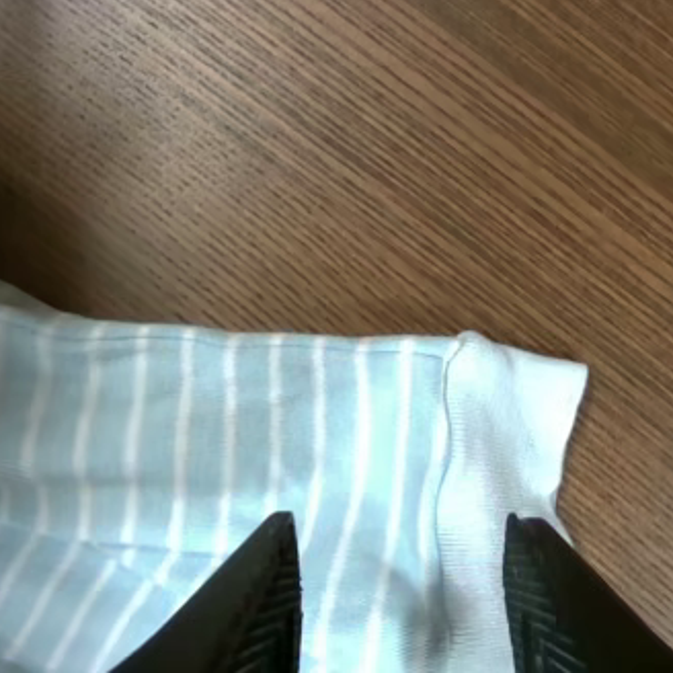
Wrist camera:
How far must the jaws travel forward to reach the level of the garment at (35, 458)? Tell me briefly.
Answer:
The garment is 0.060 meters ahead.
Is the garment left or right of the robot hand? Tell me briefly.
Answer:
I'm going with left.
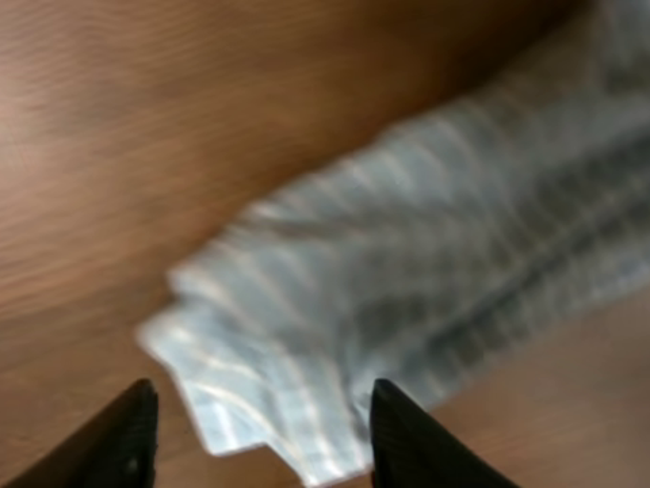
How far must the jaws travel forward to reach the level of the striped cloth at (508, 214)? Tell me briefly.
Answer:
The striped cloth is 0.077 meters ahead.
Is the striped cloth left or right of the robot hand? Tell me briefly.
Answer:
I'm going with right.
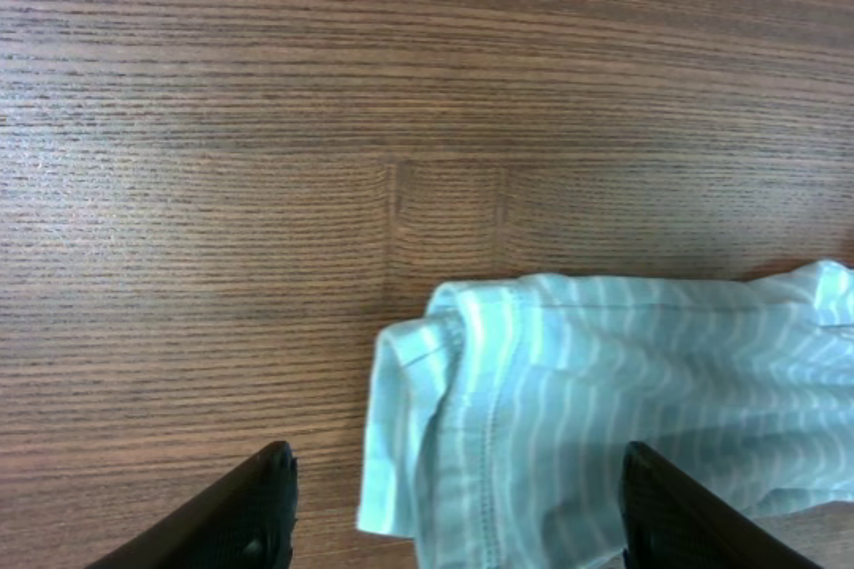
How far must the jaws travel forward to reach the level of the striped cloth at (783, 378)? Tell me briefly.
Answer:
The striped cloth is 0.099 meters ahead.
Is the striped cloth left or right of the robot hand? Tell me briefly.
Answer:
I'm going with right.
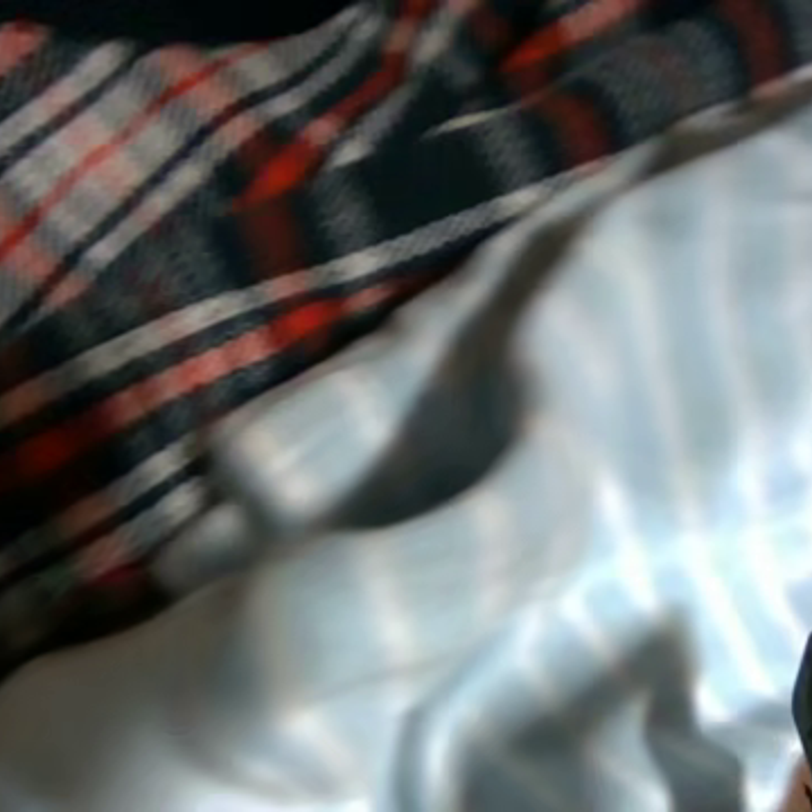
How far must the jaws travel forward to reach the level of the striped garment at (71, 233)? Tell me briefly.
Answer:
The striped garment at (71, 233) is 0.034 meters ahead.
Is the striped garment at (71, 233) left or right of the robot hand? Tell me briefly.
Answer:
I'm going with left.
